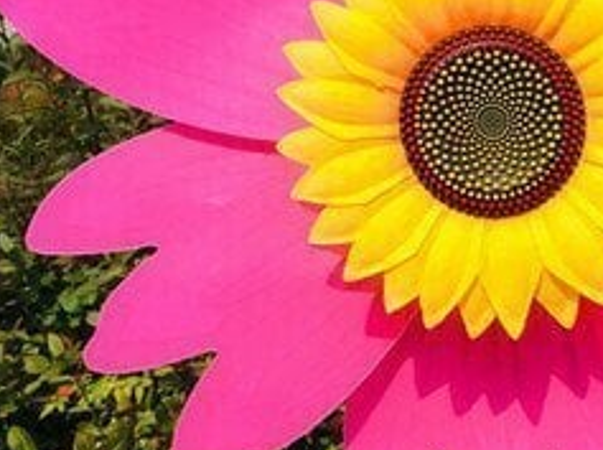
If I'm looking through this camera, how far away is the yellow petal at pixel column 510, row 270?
730 mm

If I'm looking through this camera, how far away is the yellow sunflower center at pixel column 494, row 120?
731 mm

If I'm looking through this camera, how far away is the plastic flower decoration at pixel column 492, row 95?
733 mm

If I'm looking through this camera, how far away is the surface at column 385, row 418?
775 mm

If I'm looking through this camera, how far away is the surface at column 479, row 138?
733 mm

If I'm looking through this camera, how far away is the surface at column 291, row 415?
763 mm

